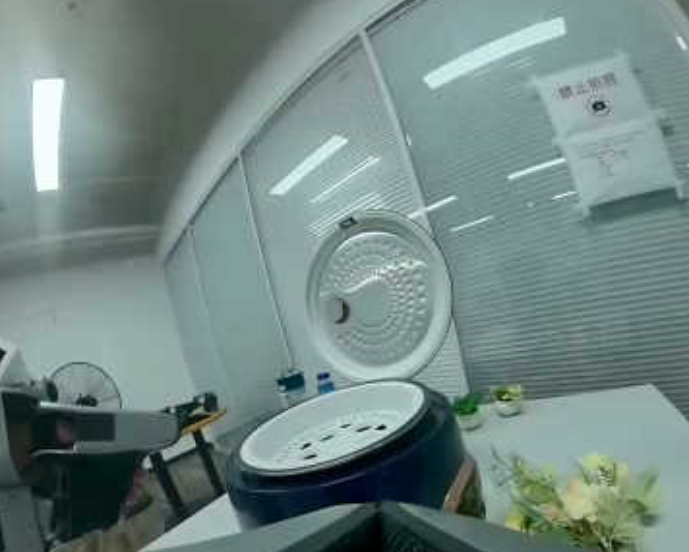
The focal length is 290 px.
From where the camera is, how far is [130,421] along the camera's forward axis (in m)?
0.163

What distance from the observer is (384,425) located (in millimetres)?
316

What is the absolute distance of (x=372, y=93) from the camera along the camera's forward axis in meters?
1.253

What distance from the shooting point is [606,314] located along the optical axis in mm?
697

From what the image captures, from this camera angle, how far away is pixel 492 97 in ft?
3.018

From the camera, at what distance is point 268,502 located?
0.611 feet

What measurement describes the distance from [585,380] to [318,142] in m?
1.534

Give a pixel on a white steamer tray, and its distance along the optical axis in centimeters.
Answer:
[326,427], 37.4 centimeters

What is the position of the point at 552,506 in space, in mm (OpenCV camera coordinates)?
(229, 239, 203)

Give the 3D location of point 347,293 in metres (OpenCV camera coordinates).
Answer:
(0.004, 0.028, 0.477)

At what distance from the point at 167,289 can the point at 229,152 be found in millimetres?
2021

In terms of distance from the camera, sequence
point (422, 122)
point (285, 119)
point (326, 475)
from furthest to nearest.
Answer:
point (285, 119) → point (422, 122) → point (326, 475)

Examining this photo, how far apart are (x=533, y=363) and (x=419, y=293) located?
2.448ft

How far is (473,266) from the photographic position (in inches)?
39.20

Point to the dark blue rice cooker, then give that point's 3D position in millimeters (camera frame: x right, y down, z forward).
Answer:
(341,467), at (-5, 144, 190)

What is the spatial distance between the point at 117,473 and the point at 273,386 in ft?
6.253

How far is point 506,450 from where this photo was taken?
0.436 meters

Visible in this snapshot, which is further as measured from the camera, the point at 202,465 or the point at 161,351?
the point at 161,351

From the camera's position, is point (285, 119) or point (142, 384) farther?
point (142, 384)
